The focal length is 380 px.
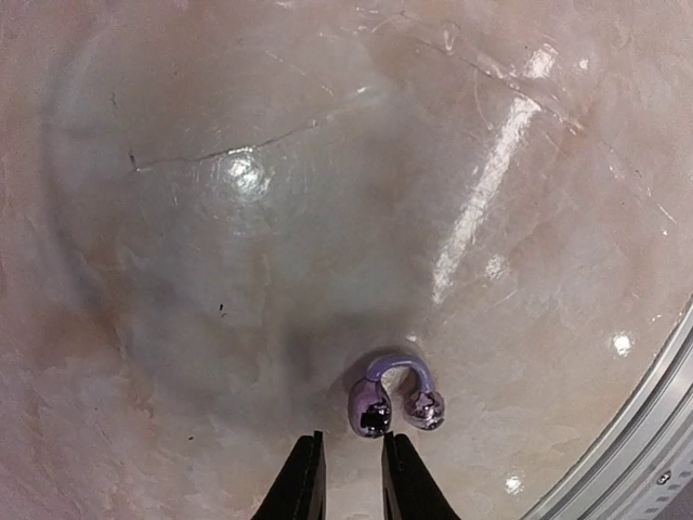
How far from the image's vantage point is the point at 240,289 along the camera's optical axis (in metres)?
0.106

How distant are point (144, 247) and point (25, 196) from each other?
5.3cm

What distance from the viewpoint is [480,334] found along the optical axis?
0.111 meters

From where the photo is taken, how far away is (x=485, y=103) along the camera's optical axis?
0.091 metres

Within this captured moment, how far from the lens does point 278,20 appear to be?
0.084 meters

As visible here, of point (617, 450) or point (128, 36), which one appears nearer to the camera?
point (128, 36)

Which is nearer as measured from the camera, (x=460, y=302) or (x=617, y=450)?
(x=460, y=302)

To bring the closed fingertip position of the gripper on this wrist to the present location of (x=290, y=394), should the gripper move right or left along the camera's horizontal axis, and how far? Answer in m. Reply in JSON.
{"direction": "left", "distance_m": 0.020}

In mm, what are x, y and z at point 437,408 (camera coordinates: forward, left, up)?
(112, -28, -46)

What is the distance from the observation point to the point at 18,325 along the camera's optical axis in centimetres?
11.1

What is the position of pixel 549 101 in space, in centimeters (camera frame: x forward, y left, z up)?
(9.0, -5.6, 4.4)

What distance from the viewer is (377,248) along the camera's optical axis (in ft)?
0.337

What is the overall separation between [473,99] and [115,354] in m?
0.138

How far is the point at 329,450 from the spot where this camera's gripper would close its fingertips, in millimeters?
36

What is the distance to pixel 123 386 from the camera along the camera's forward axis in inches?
4.64

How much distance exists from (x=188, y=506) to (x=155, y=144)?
0.499 ft

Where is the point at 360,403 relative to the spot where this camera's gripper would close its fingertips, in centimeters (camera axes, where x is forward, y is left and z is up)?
(1.3, -0.2, 0.9)

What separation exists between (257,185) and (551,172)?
0.082 metres

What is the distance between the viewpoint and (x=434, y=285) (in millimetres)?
106

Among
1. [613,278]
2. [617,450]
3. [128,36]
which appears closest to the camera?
[128,36]

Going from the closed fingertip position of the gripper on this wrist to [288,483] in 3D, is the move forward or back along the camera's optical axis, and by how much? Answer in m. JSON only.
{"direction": "back", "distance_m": 0.024}

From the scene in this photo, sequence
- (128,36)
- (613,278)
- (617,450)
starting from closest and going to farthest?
(128,36) < (613,278) < (617,450)

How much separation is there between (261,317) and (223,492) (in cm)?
8.9

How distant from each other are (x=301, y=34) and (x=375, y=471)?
5.73 inches

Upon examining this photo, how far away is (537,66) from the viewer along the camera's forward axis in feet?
0.285

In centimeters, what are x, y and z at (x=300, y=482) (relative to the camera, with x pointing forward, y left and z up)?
(7.1, 1.0, -4.7)
